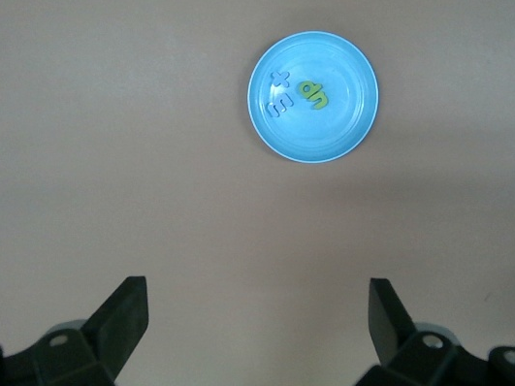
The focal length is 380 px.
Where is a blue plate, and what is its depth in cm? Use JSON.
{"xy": [313, 95], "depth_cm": 59.1}
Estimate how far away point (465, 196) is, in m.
0.627
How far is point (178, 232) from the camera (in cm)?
63.7
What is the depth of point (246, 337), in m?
0.669
